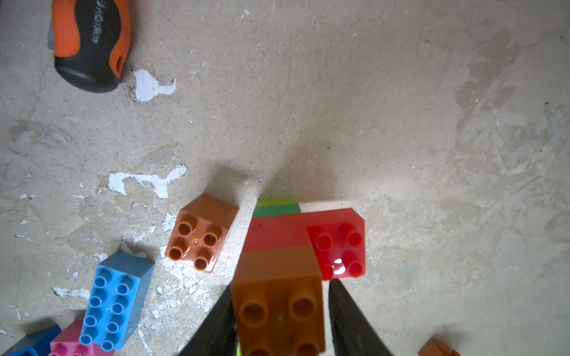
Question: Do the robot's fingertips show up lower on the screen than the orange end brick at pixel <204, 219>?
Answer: Yes.

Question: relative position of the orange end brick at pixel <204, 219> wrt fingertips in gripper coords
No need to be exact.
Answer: You'd move 5cm to the left, 1cm up and 4cm forward.

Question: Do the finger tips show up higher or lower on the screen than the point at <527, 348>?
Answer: In the picture, the finger tips appear higher than the point at <527, 348>.

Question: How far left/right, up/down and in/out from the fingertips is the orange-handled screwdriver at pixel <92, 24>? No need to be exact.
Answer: About 11cm to the left, 11cm up and 7cm forward.

